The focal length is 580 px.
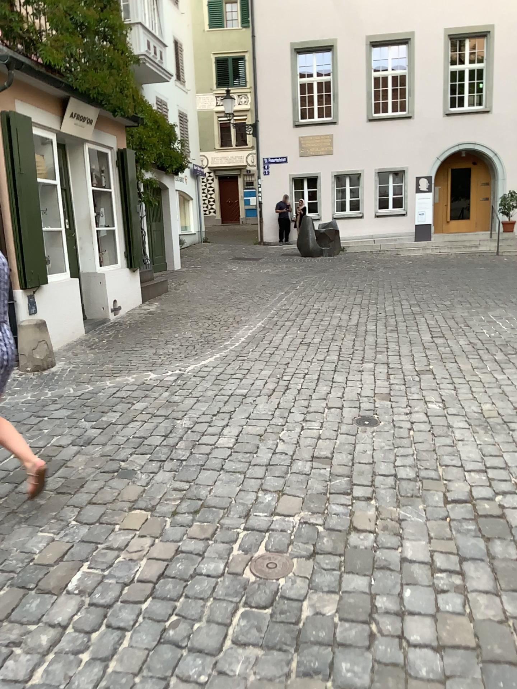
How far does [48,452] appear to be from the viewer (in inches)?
146

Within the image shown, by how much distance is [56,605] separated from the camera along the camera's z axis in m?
2.28

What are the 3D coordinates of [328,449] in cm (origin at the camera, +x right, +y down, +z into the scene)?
(44, 68, 364)

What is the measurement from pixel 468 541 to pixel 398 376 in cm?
242

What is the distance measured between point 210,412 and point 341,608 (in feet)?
7.51

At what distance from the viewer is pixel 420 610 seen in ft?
7.18

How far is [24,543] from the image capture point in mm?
2709

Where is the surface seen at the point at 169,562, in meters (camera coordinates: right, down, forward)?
(-0.40, 0.97, 2.54)

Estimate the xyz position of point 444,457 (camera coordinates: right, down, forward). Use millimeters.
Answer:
(1109, 691, 3455)

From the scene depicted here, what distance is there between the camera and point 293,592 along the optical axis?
7.63ft

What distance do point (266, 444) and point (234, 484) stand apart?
22.5 inches

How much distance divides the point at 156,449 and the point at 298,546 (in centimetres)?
140

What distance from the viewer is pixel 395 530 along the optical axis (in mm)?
2729

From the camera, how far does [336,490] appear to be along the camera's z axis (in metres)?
3.14

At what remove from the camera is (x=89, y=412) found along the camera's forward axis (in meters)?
4.40

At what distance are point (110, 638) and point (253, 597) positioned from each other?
559 millimetres

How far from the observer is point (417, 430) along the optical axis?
3861 mm
